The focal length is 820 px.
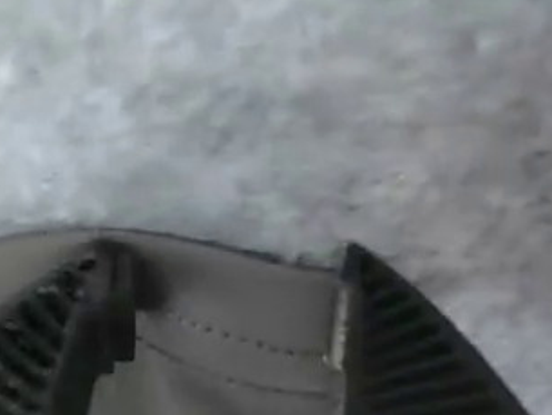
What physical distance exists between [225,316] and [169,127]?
0.102 ft

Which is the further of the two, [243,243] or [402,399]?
[243,243]

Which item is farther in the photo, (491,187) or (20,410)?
(491,187)

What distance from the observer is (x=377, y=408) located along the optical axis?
0.320ft

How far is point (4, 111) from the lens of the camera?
0.356ft

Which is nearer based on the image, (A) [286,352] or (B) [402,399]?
(B) [402,399]

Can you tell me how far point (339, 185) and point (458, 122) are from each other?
0.059 feet

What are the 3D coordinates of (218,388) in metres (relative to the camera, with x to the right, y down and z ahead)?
(-0.009, 0.028, 0.131)

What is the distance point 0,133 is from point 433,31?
5.9 centimetres

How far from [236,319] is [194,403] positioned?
0.055ft

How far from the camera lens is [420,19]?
105mm

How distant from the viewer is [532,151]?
4.55 inches

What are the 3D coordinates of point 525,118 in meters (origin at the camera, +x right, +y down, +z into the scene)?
(0.033, -0.012, 0.113)

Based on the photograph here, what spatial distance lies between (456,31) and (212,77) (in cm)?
3.1

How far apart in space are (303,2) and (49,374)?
5.6 cm

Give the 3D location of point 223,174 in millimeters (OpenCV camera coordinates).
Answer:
(-7, -5, 115)

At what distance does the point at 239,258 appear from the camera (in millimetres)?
120

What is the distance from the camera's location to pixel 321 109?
0.111m

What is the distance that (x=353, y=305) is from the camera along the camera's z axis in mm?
115

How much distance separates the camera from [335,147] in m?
0.114

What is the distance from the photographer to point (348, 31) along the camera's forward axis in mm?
105
